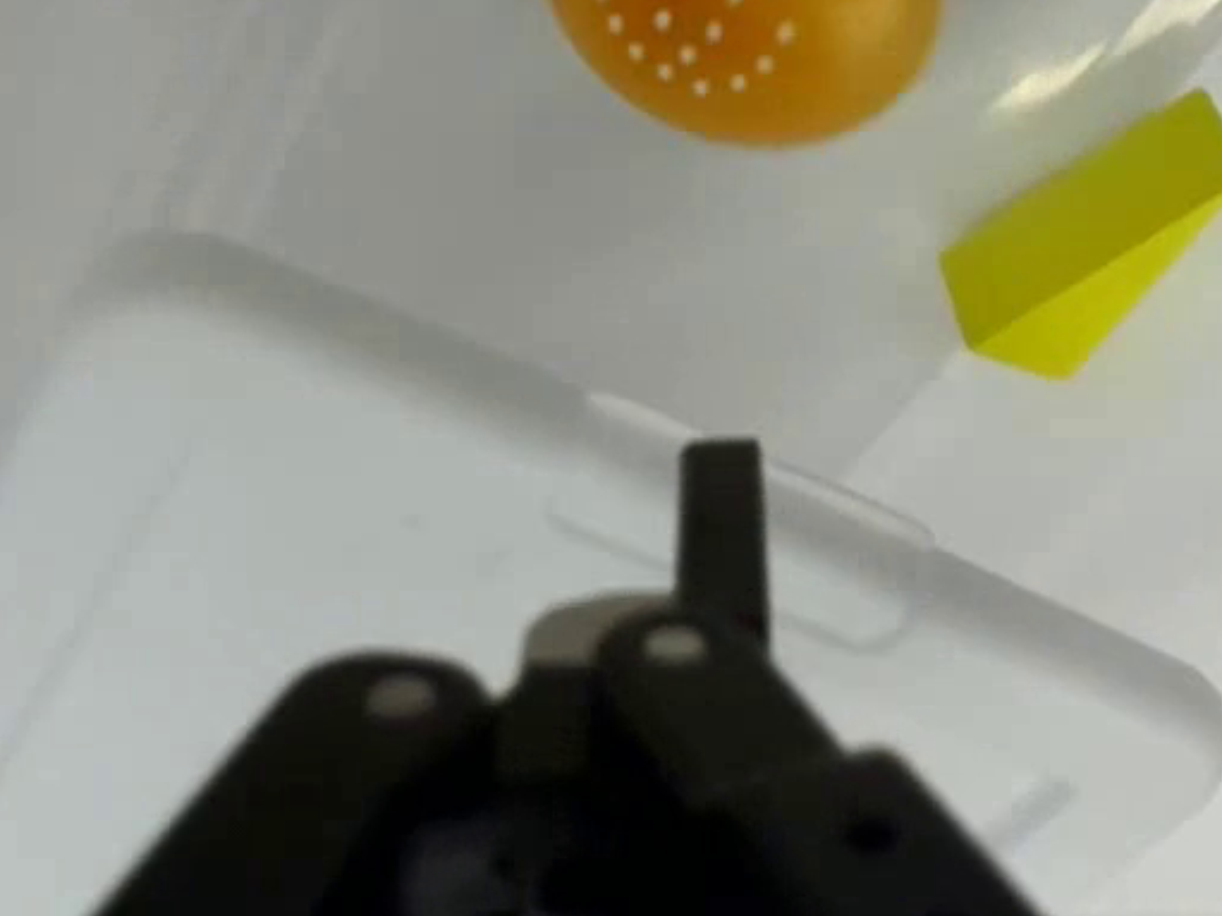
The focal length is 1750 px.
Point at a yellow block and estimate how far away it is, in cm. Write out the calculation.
Position in the image: (1060, 261)
Edges: (1053, 177), (1144, 291)
Apparent size = √((1144 − 1053)² + (291 − 177)²) = 146 px
True size ≈ 3.0 cm
Depth = focal length × true size / apparent size = 1750 × 3.0 / 146 = 36.0 cm
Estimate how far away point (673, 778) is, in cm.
10.6
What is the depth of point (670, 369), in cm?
40.5
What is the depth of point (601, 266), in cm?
38.8
